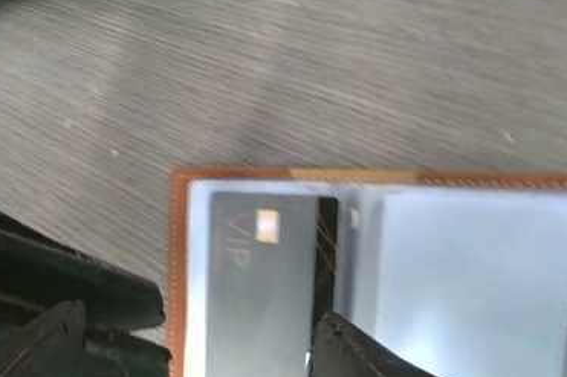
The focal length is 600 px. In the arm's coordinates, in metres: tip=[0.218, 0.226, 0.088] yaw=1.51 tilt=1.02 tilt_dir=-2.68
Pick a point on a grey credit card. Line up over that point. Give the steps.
Grey credit card: at (274, 241)
Spot straight below the gripper: (313, 298)
Error right in the image ≈ -0.016 m
Error up in the image ≈ 0.018 m
Image right, in the arm's axes = (cos(yaw), sin(yaw)) = (cos(1.51), sin(1.51)) = (0.061, 0.998)
Image up, in the arm's axes = (-sin(yaw), cos(yaw)) = (-0.998, 0.061)
Move = error right · image right + error up · image up = -0.016 · (0.061, 0.998) + 0.018 · (-0.998, 0.061) = (-0.019, -0.015) m
New position = tip + move = (0.218, 0.226) + (-0.019, -0.015) = (0.199, 0.211) m
Length of the move = √((-0.019)² + (-0.015)²) = 0.024 m
Lined up to begin with (within 0.02 m)? 0.024 ≥ 0.02, so no
